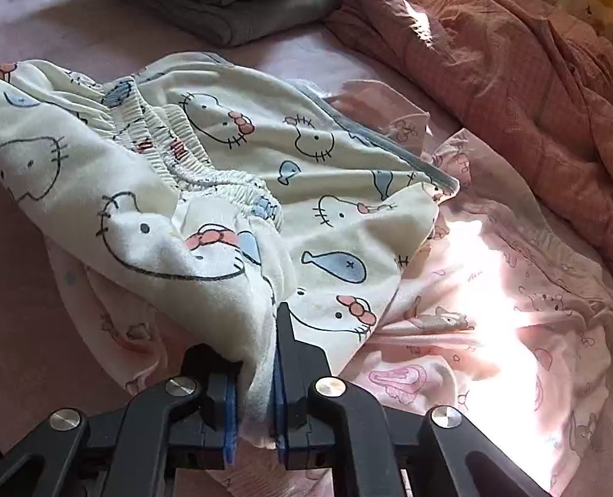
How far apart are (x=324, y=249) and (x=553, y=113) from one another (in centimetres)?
40.3

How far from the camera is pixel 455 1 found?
1.633ft

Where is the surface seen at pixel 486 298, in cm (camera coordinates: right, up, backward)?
(12.7, -3.7, -24.2)

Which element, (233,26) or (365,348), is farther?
(233,26)

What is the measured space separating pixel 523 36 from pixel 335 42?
0.28m

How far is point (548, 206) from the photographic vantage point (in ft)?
1.24

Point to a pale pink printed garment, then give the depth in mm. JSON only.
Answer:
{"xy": [499, 330], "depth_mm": 226}

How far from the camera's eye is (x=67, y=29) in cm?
32.8

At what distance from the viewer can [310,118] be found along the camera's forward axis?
25.7 cm

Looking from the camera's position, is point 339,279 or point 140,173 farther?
point 339,279

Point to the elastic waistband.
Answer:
(204,164)

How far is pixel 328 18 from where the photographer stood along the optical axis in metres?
0.52

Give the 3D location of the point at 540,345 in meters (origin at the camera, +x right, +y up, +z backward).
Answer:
(0.173, -0.073, -0.232)

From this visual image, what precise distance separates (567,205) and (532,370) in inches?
9.79

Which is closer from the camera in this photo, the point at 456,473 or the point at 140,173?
the point at 456,473

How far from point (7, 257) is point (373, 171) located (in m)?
0.23

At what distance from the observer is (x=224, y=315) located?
8.9cm

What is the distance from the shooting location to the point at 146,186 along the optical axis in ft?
0.36

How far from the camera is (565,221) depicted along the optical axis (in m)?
0.37
